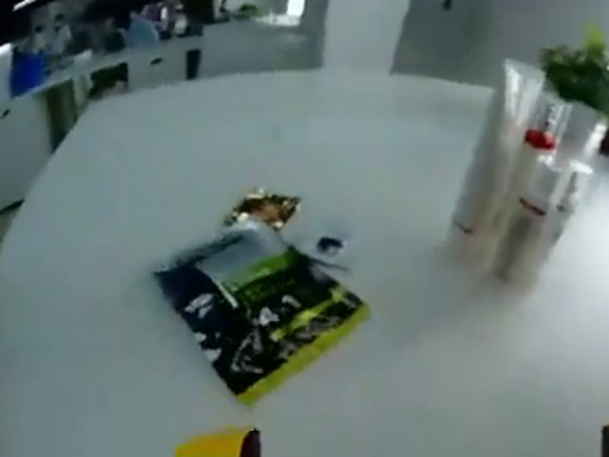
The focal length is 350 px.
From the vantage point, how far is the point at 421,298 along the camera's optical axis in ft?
0.844

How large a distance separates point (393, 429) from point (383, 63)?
10.016 feet

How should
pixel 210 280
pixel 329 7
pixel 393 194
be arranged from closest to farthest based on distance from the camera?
pixel 210 280, pixel 393 194, pixel 329 7

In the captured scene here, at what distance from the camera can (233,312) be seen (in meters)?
0.245

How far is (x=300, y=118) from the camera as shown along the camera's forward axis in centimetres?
60.5

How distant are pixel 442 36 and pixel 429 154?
2866 mm

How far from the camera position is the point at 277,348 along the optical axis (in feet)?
0.723

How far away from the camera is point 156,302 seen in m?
0.255

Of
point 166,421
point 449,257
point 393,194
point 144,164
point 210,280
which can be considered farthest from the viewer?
point 144,164

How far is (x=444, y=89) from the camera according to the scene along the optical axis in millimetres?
1035

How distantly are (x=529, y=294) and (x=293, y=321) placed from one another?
21.1 cm

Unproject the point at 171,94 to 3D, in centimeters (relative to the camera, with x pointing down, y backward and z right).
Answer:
(-34.4, -80.6, -36.5)

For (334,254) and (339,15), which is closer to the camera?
(334,254)

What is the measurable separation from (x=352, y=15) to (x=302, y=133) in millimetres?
2389

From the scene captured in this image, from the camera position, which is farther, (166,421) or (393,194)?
(393,194)

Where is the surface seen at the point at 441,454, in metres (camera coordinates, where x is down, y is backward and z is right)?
(0.128, -0.155, 0.070)

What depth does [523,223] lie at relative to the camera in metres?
0.240

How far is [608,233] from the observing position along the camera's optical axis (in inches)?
14.31

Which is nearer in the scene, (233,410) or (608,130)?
(233,410)

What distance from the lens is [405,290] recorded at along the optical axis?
265 millimetres

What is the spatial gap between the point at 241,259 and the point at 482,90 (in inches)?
50.01

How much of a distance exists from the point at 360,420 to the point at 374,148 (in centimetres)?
41.0

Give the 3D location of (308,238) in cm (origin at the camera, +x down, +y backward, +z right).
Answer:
(0.9, -31.9, 0.4)
